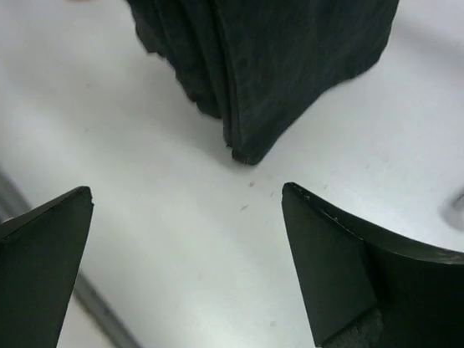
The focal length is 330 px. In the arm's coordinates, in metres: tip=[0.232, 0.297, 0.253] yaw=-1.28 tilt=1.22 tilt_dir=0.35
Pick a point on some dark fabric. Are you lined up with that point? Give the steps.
Dark fabric: pixel (273, 25)
Where the gripper would land if lowered straight down: (228, 235)
Gap right in the picture: about 0.049 m
Gap up in the picture: about 0.116 m
Picture right, in the arm's axes = (cos(yaw), sin(yaw)) = (cos(-1.28), sin(-1.28)) = (0.287, -0.958)
Picture up, in the arm's axes = (-sin(yaw), cos(yaw)) = (0.958, 0.287)
Move = gap right * picture right + gap up * picture up = 0.049 * (0.287, -0.958) + 0.116 * (0.958, 0.287) = (0.125, -0.014) m
Target = tip + move = (0.232, 0.297) + (0.125, -0.014) = (0.357, 0.283) m
Distance to move = sqrt(0.125^2 + (-0.014)^2) = 0.126 m
Lined up (within 0.02 m)? 0.126 >= 0.02, so no
